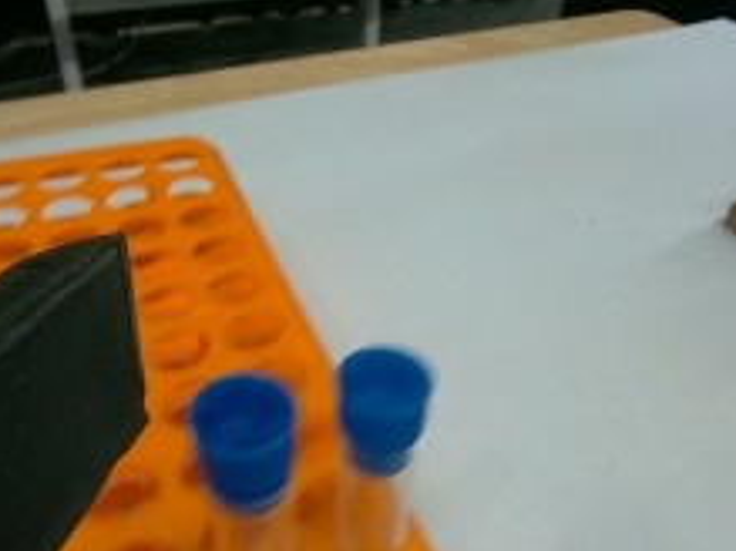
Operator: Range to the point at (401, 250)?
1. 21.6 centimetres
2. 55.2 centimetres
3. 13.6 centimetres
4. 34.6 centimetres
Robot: 4. 34.6 centimetres
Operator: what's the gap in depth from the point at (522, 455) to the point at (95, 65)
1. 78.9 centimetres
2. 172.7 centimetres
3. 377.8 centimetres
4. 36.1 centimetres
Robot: 2. 172.7 centimetres
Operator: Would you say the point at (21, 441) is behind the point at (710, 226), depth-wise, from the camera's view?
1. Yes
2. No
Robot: 2. No
